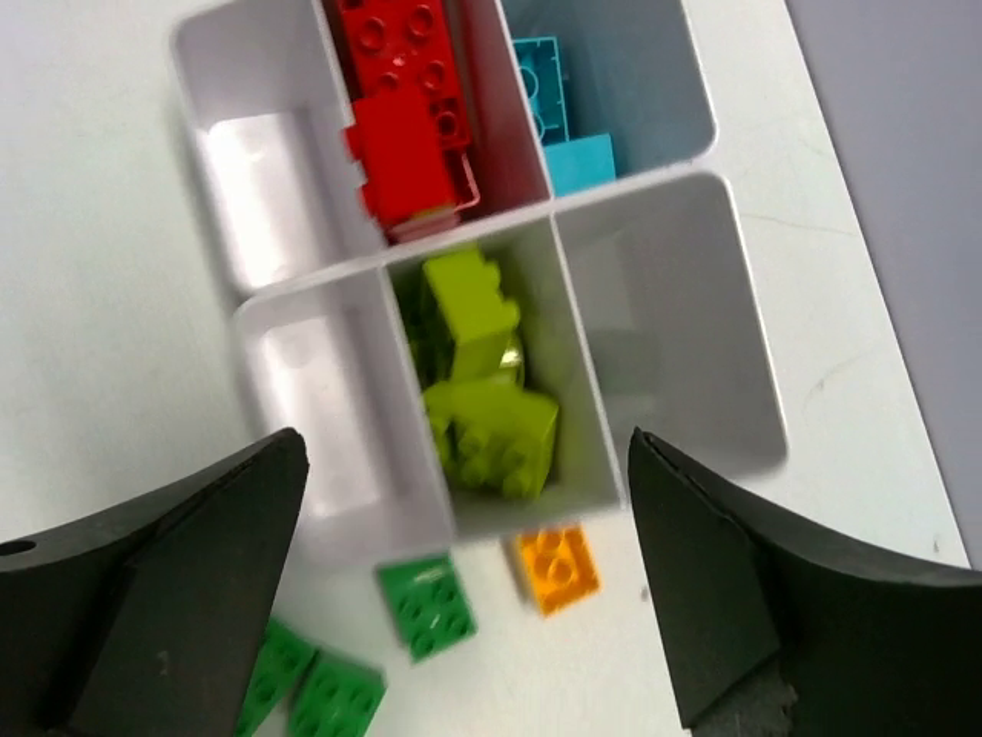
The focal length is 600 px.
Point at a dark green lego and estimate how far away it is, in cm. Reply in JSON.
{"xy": [424, 591], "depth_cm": 26.3}
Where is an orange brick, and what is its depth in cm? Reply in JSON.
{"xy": [557, 561], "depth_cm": 28.3}
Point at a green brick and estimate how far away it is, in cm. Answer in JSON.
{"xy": [342, 691], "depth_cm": 25.0}
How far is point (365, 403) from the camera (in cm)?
27.3
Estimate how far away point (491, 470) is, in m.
0.22
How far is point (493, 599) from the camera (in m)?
0.29
